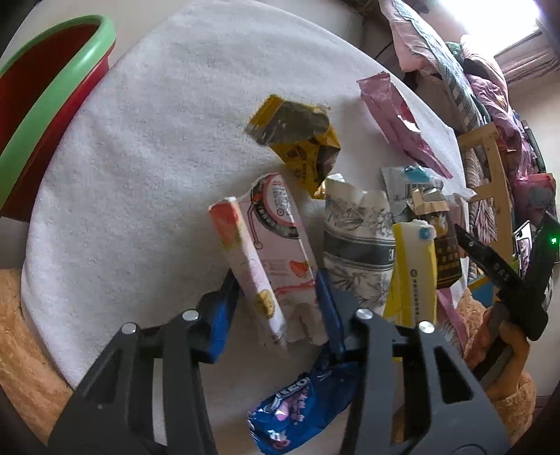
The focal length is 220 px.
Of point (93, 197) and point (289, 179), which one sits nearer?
point (93, 197)

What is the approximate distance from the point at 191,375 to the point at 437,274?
18.4 centimetres

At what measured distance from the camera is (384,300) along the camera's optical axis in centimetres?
11.2

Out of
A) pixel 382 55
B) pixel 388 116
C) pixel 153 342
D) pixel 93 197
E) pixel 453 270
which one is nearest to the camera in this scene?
pixel 153 342

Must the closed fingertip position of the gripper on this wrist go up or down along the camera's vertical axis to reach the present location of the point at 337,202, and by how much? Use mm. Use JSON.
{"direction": "up", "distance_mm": 45}

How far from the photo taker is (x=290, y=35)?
0.182 m

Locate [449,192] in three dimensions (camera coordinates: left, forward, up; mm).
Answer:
(-263, 253, 43)

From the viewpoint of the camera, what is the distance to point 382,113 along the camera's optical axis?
0.596ft

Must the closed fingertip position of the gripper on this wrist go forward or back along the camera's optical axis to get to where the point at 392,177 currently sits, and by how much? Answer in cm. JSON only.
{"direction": "forward", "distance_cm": 5.3}

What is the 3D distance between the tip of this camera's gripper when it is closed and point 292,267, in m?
0.030

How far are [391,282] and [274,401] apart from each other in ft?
0.393

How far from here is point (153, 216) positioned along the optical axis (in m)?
0.112

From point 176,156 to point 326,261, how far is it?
0.376 ft

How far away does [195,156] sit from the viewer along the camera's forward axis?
127 millimetres

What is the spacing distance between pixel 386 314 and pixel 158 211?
168 millimetres

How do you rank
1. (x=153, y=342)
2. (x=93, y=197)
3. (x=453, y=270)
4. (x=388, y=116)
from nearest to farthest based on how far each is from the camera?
1. (x=153, y=342)
2. (x=93, y=197)
3. (x=453, y=270)
4. (x=388, y=116)

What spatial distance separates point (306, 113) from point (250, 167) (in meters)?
0.053

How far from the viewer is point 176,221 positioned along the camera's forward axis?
0.384 feet

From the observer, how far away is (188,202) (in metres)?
0.122

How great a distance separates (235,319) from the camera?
0.396 feet

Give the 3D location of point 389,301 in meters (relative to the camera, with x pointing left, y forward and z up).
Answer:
(-0.080, 0.134, -0.059)

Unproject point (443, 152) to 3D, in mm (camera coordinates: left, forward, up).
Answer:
(-275, 269, 113)

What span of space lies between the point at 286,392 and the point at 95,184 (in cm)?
18.7

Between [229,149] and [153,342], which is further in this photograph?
[229,149]

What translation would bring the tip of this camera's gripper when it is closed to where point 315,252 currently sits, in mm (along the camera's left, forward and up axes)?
(-26, 17, 12)

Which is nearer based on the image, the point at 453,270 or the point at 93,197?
the point at 93,197

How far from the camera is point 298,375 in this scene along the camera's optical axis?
0.128 metres
